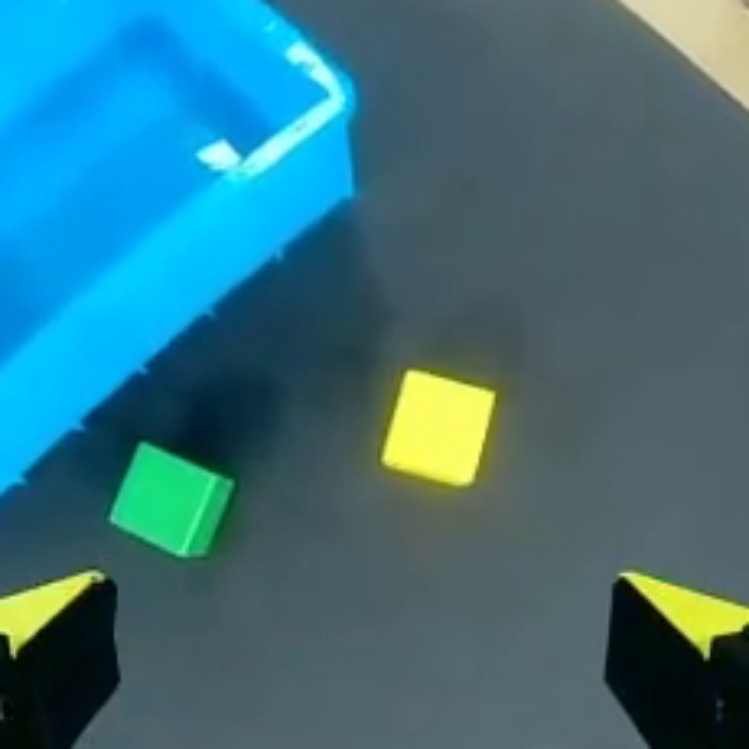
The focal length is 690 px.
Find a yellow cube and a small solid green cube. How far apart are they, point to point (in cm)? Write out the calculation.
Yellow cube: pixel (441, 415), depth ≈ 21.6 cm
Small solid green cube: pixel (174, 499), depth ≈ 21.5 cm
Difference in the image plane ≈ 9.1 cm
Depth difference = 21.6 - 21.5 = 0.1 cm
Distance = √(difference in the image plane² + depth difference²) = √(9.1² + 0.1²) = 9.1 cm
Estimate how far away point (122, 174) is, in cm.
27.4
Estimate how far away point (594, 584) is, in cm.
22.6
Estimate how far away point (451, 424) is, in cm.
21.5
